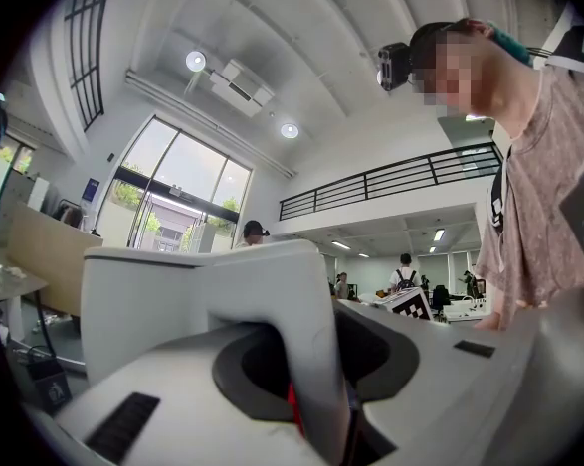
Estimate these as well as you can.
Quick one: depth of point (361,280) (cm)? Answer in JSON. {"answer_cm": 508.9}
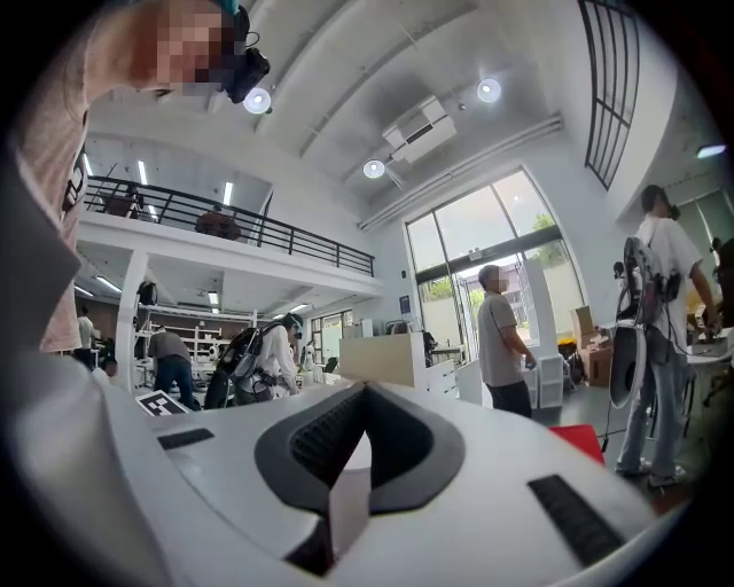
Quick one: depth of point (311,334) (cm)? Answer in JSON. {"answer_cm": 570.9}
